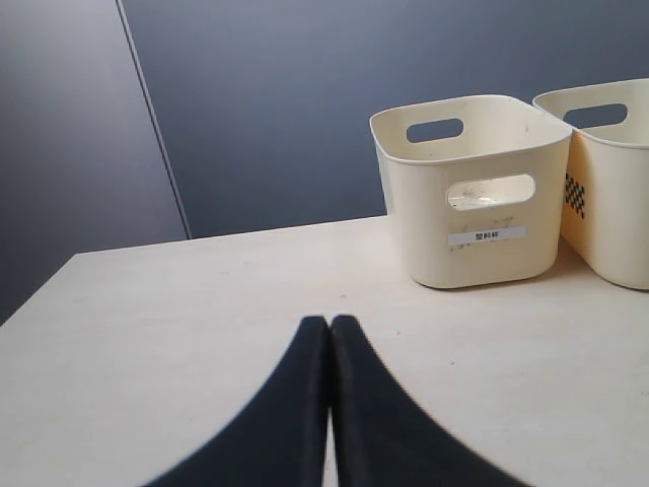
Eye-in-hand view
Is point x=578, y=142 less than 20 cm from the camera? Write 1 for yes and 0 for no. 0
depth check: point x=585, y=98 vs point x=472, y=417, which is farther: Point x=585, y=98.
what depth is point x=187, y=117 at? 101.9 cm.
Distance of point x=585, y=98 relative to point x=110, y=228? 94.2 cm.
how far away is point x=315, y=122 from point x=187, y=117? 26.2 cm.
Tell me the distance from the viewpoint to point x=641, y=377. 38.6 cm.
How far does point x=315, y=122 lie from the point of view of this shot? 101.6 cm.
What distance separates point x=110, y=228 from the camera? 110.4 cm.
